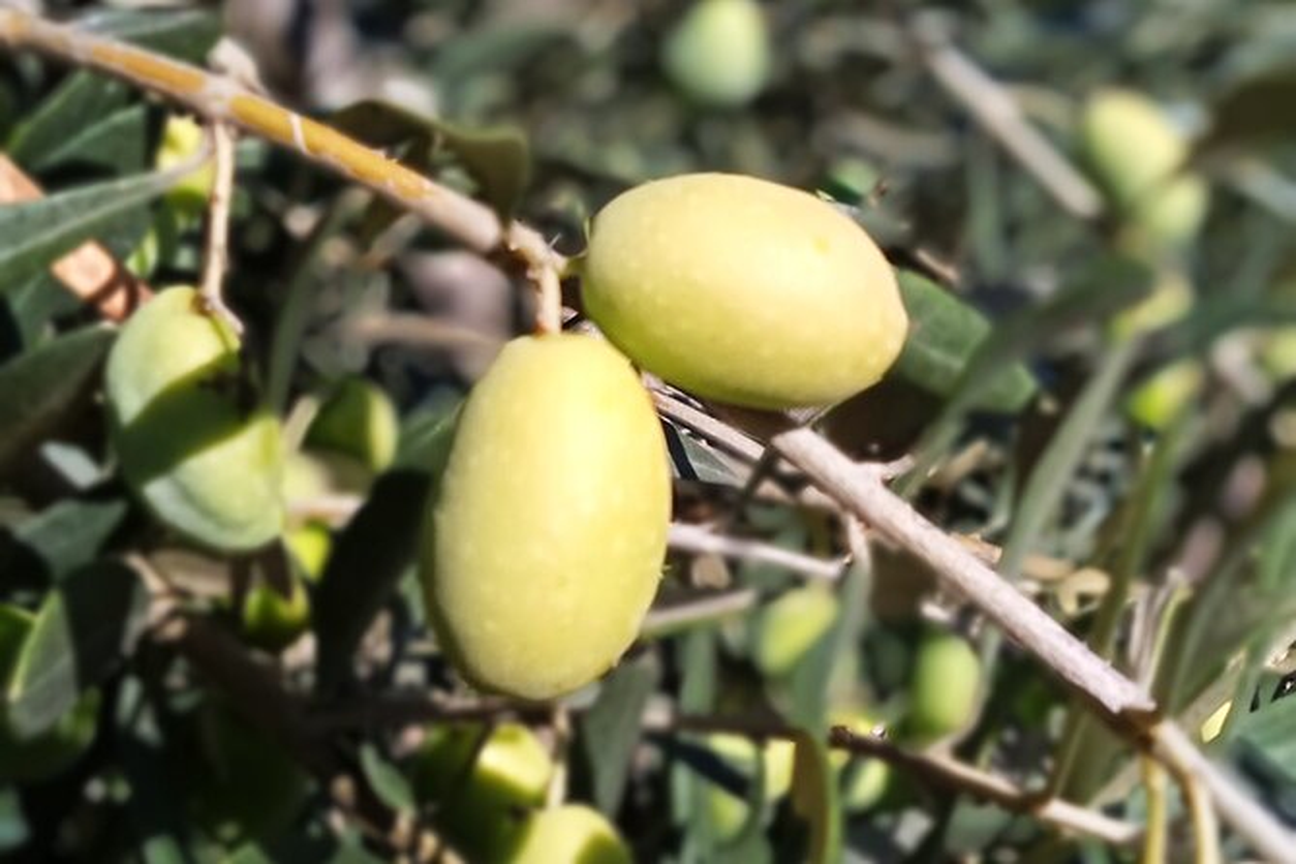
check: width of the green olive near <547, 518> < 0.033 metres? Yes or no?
yes

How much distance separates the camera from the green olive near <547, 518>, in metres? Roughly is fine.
about 0.19 metres

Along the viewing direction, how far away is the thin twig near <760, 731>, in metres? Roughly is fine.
about 0.28 metres

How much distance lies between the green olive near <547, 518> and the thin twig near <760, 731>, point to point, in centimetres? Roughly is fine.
about 9 centimetres

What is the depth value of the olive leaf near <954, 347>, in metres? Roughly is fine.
about 0.23 metres

